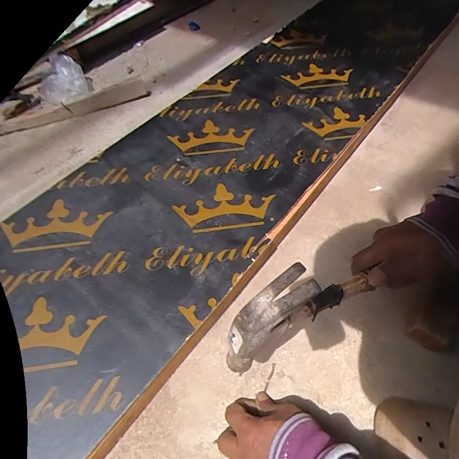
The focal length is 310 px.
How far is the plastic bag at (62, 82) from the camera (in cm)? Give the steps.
Opposite edges: (38, 90), (92, 90)
Actual span ≈ 14.0 cm
Apparent span = 92 - 38 = 54 px
Distance from the camera = focal length × actual span / apparent span = 310 × 14.0 / 54 = 80.4 cm
